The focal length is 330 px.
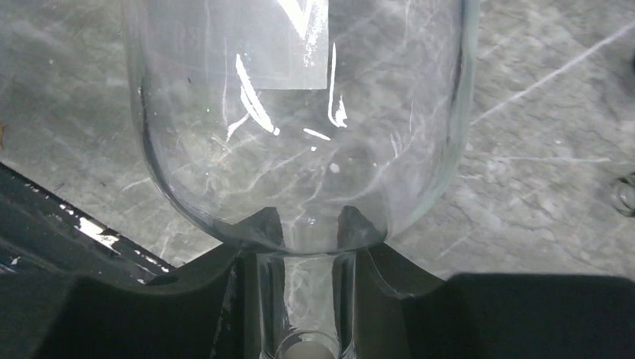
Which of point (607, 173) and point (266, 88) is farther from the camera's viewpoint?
point (607, 173)

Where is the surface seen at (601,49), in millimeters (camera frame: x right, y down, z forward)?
(215, -98, 243)

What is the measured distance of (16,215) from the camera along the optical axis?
0.795 feet

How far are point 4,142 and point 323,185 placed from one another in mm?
229

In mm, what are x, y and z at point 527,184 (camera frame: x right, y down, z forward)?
(167, 4, 259)

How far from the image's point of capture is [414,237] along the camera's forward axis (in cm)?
26.2

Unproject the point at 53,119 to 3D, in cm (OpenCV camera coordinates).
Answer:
(-18.7, -4.3, 23.4)

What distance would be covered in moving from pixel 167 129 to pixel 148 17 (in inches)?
3.02

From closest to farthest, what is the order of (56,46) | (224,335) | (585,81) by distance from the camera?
(224,335)
(56,46)
(585,81)

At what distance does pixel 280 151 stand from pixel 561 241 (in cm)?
24.1

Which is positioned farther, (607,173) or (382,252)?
(607,173)

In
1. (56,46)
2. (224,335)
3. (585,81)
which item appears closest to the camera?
(224,335)

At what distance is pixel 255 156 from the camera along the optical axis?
244mm

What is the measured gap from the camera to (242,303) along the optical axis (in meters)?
0.09

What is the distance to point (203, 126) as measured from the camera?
0.790 ft

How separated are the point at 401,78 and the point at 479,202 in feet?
0.38

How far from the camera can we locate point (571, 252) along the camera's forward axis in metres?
0.27

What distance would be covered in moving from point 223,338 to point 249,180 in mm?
179

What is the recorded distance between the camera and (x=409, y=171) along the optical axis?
258mm

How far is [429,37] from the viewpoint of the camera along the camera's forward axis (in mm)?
241

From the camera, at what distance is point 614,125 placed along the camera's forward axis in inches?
10.00

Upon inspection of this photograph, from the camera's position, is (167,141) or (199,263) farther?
(167,141)
